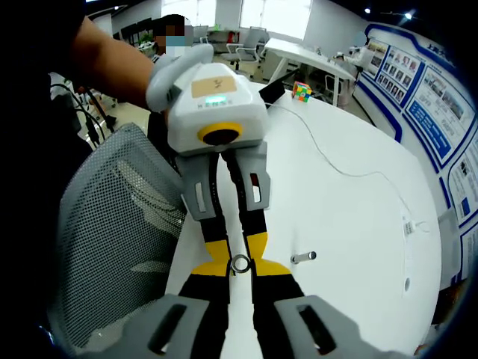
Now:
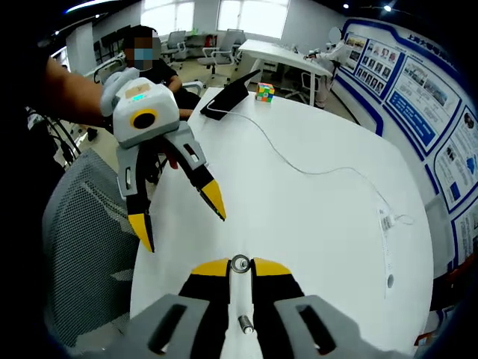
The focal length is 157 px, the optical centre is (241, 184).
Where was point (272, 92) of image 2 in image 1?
[309, 92]
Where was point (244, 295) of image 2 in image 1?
hidden
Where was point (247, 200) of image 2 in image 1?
[296, 195]
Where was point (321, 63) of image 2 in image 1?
[344, 67]
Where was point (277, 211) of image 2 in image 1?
[322, 208]
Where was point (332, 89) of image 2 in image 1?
[354, 94]
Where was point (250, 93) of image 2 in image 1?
[287, 91]
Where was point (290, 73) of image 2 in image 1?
[314, 75]
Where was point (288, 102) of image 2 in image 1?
[322, 104]
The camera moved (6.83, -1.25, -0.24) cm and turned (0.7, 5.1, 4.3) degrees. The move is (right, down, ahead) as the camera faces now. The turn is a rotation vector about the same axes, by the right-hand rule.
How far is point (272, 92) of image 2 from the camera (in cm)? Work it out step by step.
In image 1: (309, 92)
Lens distortion: too large to triangulate
Depth by eye ≈ 48.7 cm
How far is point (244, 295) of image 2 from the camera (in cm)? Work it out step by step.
In image 1: hidden, so can't triangulate
Depth by eye ≈ 20.2 cm
